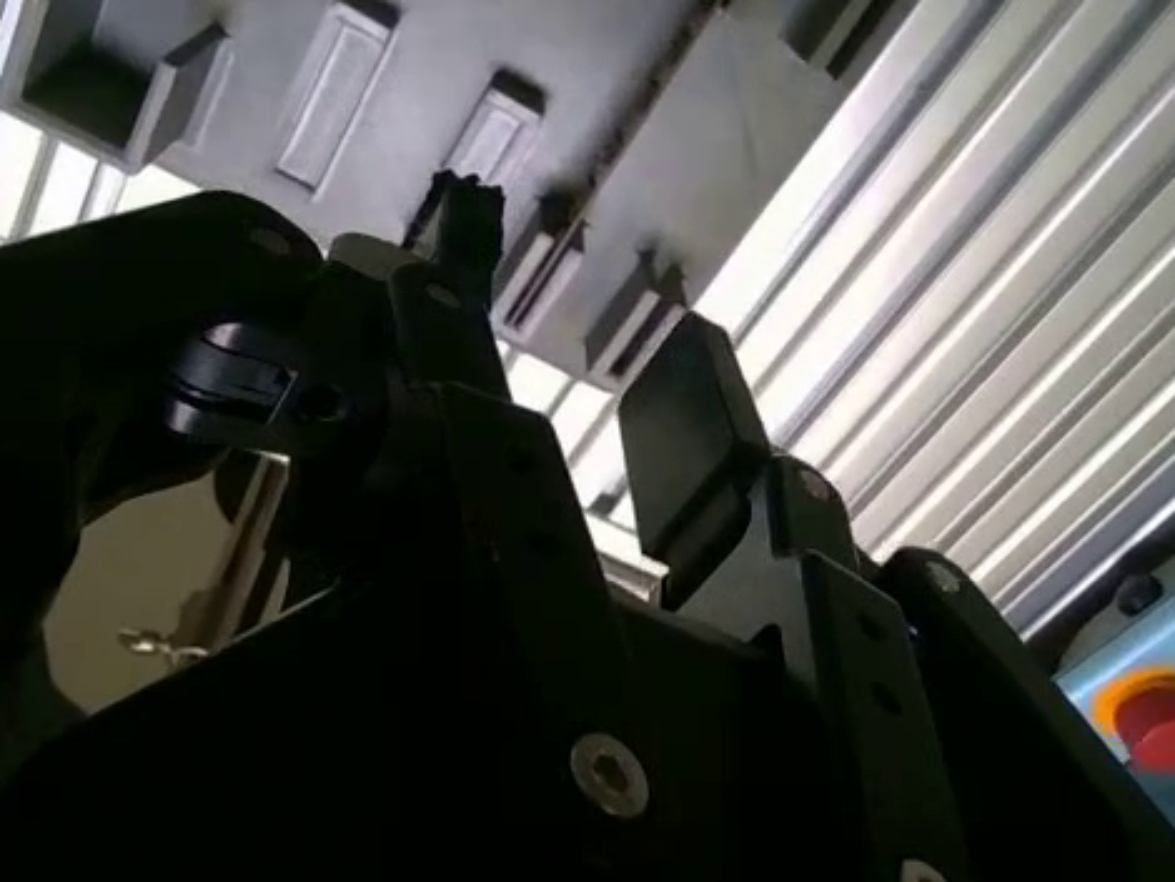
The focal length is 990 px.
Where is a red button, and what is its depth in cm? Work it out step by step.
Location: (1168, 735)
Opposite edges: (1166, 687), (1166, 773)
Span in the image = 773 - 687 = 86 px
True span ≈ 2.9 cm
Depth = focal length · true span / span in the image = 990 · 2.9 / 86 = 33.4 cm
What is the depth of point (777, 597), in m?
0.10
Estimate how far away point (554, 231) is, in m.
0.28
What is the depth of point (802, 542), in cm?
10.4
